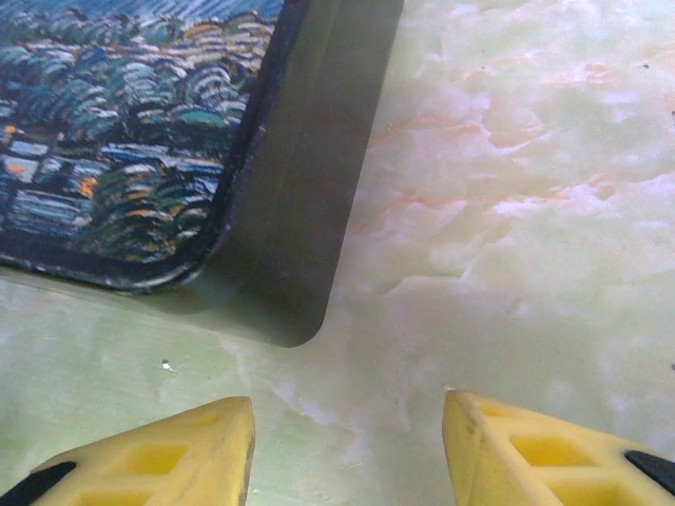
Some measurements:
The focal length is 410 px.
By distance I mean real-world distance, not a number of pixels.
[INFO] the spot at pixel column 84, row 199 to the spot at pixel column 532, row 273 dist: 0.128 m
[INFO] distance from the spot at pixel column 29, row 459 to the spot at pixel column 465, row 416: 0.158 m
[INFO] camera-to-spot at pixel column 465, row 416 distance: 0.078 m
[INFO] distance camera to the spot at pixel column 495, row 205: 0.147 m
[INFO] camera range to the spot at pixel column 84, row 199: 0.070 m
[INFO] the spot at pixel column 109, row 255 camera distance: 0.066 m
